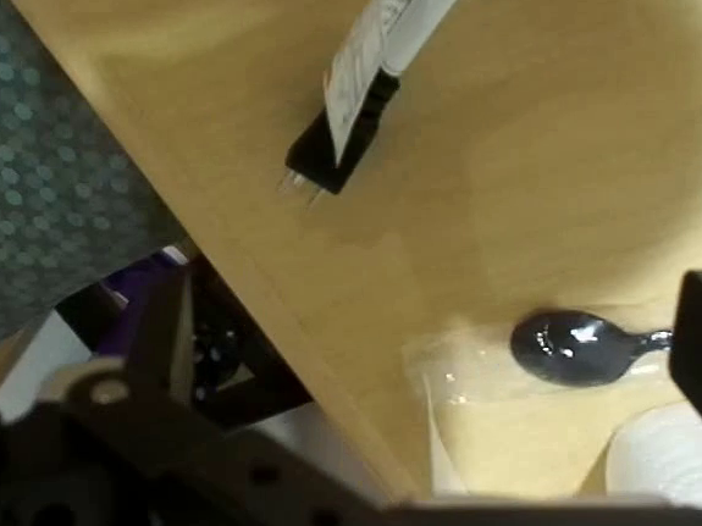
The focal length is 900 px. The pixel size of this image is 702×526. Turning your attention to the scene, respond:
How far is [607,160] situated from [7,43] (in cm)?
47.1

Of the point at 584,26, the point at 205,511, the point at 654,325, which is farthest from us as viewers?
the point at 654,325

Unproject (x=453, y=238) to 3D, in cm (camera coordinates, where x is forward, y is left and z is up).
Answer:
(34.3, -3.8, 0.9)

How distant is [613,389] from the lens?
0.374m

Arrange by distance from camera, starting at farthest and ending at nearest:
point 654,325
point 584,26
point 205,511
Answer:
point 654,325
point 584,26
point 205,511

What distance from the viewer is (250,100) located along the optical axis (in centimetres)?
32.1

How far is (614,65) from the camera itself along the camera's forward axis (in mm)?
302

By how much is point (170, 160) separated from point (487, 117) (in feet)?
0.392

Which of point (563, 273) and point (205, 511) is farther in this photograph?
point (563, 273)

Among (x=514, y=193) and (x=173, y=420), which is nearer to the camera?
(x=173, y=420)

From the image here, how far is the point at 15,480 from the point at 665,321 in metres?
0.294

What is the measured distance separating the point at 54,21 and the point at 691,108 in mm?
223

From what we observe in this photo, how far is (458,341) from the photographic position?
1.207 feet

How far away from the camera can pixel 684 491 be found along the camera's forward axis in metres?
0.347

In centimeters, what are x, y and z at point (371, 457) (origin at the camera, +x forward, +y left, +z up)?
(40.4, -0.8, -8.6)

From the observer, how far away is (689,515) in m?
0.101

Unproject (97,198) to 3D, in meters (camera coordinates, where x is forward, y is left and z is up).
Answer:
(0.702, 0.204, 0.052)

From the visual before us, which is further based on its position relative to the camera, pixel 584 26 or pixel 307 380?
pixel 307 380

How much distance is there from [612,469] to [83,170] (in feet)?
1.504

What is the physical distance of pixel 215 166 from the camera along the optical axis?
337 millimetres

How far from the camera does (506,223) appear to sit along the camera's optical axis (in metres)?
0.338

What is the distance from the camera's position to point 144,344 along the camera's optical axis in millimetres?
128

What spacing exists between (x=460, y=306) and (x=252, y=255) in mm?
85
